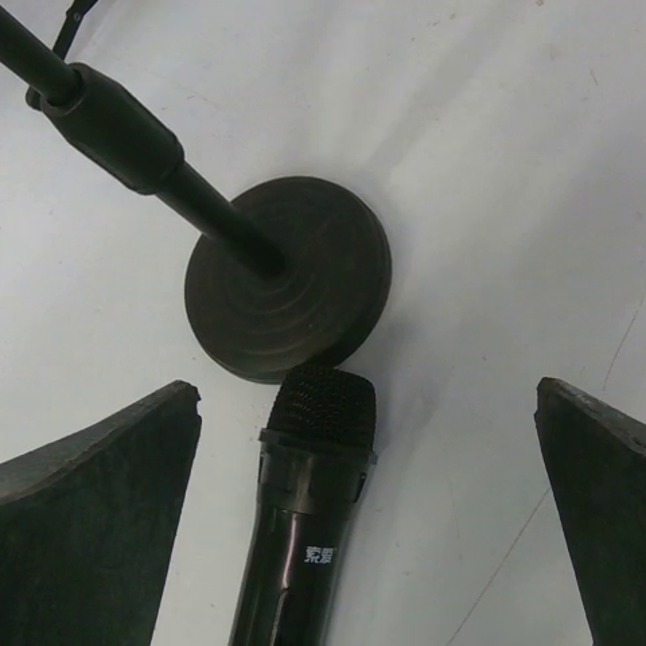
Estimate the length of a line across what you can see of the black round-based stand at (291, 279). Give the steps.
Actual size ≈ 10.7 cm
Endpoints: (219, 363), (360, 200)
Apparent size = √((360 − 219)² + (363 − 200)²) = 216 px
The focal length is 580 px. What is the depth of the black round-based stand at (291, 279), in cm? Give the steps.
Distance = focal length × actual size ÷ apparent size = 580 × 10.7 ÷ 216 = 28.7 cm
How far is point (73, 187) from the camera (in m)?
0.367
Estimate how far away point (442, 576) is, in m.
0.238
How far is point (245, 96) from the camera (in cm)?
35.1
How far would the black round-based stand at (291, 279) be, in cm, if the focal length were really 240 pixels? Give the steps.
Distance = focal length × actual size ÷ apparent size = 240 × 10.7 ÷ 216 = 11.9 cm
